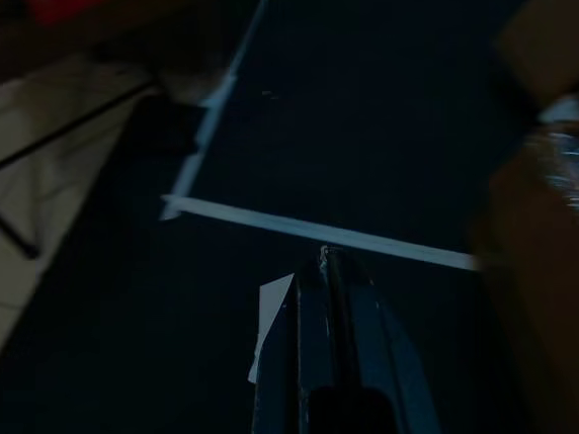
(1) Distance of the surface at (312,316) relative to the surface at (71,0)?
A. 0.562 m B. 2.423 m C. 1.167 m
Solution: A
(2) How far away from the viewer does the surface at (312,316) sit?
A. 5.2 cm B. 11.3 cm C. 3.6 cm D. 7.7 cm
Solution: D
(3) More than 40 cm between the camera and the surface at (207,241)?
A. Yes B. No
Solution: A
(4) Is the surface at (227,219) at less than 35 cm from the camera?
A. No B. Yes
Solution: A
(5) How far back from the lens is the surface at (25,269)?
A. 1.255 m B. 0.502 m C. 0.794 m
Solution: C
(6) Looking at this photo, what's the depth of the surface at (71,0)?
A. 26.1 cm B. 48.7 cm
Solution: B
